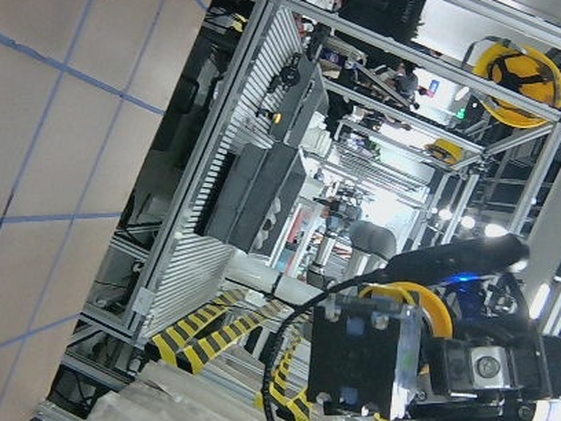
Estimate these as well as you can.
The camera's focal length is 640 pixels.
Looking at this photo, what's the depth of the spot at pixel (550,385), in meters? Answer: In this image, the depth of the spot at pixel (550,385) is roughly 0.403 m.
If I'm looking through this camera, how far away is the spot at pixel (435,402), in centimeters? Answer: Along the camera's viewing axis, the spot at pixel (435,402) is 36.5 cm out.
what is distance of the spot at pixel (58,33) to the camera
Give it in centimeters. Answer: The depth of the spot at pixel (58,33) is 86.9 cm.
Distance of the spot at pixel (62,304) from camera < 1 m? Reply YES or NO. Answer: NO
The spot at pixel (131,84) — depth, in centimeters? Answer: The camera is separated from the spot at pixel (131,84) by 116.6 cm.
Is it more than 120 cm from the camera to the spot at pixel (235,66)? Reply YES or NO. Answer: YES
